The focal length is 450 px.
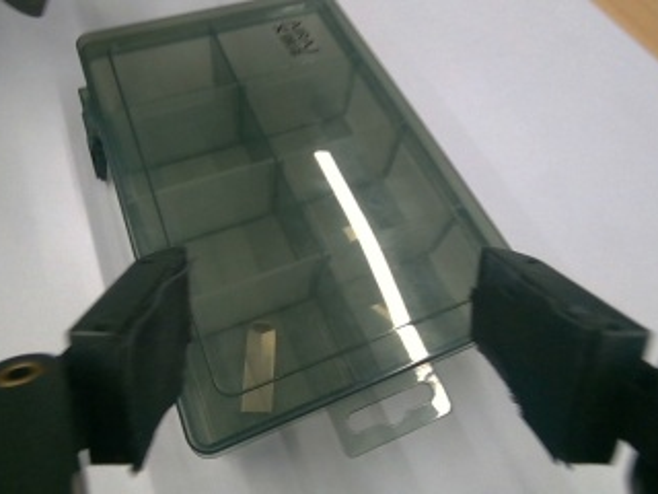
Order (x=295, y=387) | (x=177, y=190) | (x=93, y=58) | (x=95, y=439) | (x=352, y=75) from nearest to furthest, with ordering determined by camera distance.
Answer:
1. (x=95, y=439)
2. (x=295, y=387)
3. (x=177, y=190)
4. (x=93, y=58)
5. (x=352, y=75)

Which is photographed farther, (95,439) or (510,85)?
(510,85)

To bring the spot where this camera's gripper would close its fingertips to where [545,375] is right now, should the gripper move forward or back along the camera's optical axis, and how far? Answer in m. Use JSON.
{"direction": "back", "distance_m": 0.033}

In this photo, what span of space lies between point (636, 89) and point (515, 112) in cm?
9.0

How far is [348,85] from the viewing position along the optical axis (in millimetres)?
233

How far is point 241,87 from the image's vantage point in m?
0.21

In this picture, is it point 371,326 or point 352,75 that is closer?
point 371,326

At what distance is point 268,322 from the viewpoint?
192mm

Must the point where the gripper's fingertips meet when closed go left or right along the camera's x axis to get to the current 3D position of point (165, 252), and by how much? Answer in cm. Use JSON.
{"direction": "left", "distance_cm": 3.5}

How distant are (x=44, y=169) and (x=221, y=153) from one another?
0.296 ft

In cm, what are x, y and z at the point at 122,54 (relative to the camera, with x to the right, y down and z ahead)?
(-9.7, -9.0, 20.1)

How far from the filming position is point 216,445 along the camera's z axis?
5.18 inches

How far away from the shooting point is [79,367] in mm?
64

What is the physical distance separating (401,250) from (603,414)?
116mm

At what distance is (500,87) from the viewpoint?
0.29 metres

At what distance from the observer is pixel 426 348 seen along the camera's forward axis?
0.16 m

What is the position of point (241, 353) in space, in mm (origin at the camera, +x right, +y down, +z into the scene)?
(-37, 45, 185)

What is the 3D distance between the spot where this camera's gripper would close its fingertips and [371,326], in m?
0.05

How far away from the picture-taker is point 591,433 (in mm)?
75

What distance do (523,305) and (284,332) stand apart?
0.396ft

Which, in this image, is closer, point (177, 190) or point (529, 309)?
point (529, 309)

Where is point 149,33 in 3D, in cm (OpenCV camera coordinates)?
(-8.7, -10.3, 20.9)

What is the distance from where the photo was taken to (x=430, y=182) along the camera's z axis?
20.0 centimetres

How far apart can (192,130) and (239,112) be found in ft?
0.08

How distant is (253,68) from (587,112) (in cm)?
21.0

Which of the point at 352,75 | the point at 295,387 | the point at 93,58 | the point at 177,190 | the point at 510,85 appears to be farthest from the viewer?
the point at 510,85

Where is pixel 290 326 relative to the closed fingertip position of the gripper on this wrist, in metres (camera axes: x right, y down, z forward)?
(-0.016, 0.026, 0.079)
